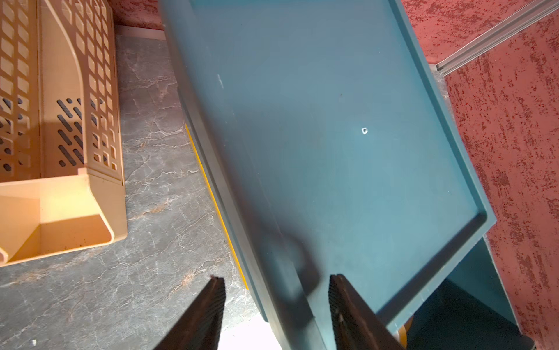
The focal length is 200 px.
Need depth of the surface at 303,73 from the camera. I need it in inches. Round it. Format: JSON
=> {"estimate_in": 5}
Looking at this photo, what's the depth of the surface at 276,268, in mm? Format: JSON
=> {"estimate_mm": 90}
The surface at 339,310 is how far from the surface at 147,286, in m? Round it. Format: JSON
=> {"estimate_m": 0.28}
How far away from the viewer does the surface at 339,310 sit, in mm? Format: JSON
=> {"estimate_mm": 82}
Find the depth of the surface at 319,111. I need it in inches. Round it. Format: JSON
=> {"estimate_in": 5}
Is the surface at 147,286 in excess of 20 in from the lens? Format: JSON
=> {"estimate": false}
